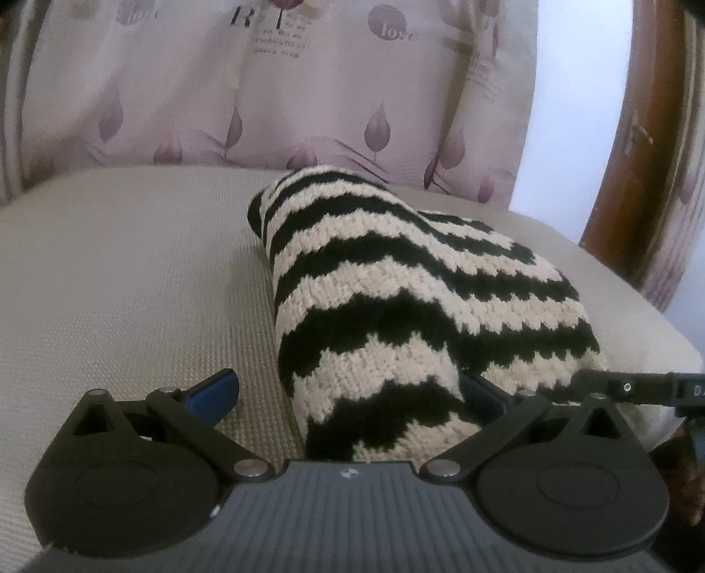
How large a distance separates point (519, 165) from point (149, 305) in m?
0.817

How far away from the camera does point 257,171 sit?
534mm

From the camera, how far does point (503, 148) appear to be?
0.643 metres

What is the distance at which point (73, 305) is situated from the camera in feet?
0.576

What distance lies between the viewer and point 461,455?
6.3 centimetres

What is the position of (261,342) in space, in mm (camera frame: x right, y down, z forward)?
(-52, 33, 201)

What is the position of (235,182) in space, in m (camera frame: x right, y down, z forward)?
(-0.163, -0.160, 0.459)

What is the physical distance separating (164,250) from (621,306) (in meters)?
0.624

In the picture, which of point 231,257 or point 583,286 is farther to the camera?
point 583,286

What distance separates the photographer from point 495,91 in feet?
1.781

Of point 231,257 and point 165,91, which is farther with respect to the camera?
point 165,91

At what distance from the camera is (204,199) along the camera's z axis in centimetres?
38.6

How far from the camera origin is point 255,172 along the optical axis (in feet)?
1.741

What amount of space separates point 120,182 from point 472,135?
65.3 centimetres

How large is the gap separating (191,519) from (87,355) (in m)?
0.164

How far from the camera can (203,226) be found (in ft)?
1.041

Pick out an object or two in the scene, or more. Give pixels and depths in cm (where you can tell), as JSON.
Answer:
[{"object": "black-and-cream zigzag-striped knit garment", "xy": [397, 287]}, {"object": "beige cushion", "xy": [132, 287], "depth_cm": 21.0}]

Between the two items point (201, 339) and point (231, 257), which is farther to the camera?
point (231, 257)
